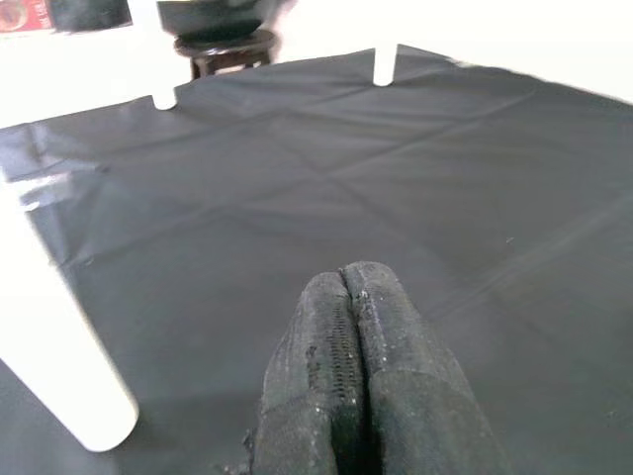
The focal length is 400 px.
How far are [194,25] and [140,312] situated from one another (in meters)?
0.829

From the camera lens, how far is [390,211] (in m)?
0.406

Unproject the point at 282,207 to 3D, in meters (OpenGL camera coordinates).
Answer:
(-0.040, 0.030, -0.406)

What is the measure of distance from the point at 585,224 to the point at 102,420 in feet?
1.363

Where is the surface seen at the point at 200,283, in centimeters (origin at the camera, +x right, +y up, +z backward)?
(-9.4, -3.6, -30.9)

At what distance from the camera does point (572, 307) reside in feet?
0.963

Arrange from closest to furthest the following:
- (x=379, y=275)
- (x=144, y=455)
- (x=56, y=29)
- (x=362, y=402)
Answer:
(x=362, y=402) < (x=379, y=275) < (x=144, y=455) < (x=56, y=29)

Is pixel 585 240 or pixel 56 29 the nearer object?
pixel 585 240

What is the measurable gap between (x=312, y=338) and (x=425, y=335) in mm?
19

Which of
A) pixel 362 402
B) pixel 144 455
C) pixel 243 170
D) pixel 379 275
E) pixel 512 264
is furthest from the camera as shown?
pixel 243 170

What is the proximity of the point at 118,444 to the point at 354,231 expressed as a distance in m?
0.246

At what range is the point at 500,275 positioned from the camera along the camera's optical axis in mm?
323

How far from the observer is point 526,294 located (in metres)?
0.306

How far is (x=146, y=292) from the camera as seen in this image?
299 mm

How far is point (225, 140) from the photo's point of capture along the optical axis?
1.731 feet

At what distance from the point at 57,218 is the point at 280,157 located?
0.245 meters

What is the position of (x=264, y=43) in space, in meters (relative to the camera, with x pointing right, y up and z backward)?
(-0.144, 0.485, -1.001)

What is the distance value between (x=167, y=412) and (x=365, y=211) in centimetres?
25.6

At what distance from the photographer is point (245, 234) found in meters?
0.367

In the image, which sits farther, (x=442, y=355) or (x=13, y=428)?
(x=13, y=428)

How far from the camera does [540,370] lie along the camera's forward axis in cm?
25.0

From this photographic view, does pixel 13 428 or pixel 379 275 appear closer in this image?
pixel 379 275

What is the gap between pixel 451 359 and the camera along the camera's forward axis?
0.068m
